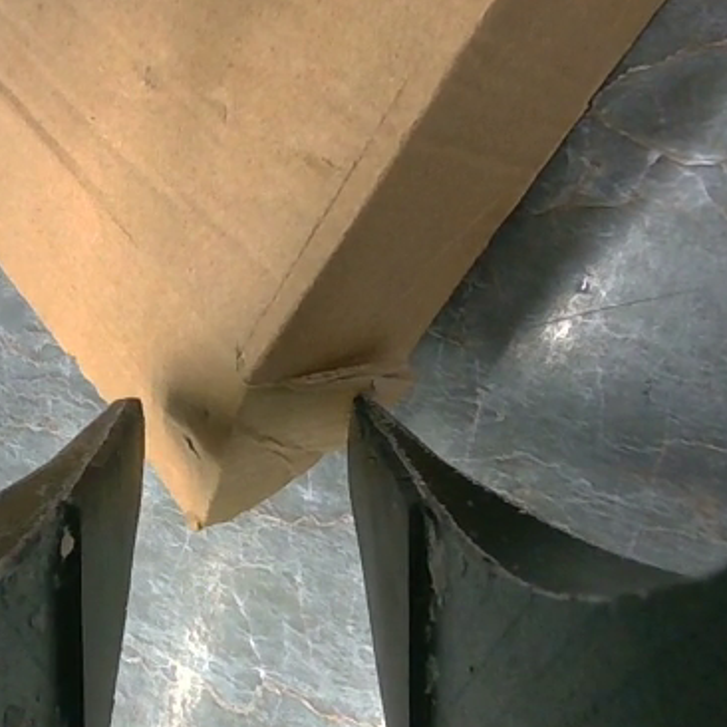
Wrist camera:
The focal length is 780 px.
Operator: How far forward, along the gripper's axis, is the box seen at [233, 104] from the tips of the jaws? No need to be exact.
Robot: The box seen at [233, 104] is 3 centimetres ahead.
